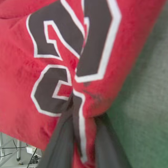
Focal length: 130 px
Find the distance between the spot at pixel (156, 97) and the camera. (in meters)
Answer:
0.06 m
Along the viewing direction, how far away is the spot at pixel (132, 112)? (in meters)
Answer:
0.07 m
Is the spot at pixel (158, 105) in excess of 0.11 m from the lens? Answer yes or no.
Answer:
No
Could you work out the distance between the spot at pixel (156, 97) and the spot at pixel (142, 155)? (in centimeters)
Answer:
4 cm
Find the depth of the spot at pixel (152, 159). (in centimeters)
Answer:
7 cm
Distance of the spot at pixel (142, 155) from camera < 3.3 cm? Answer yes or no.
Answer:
No
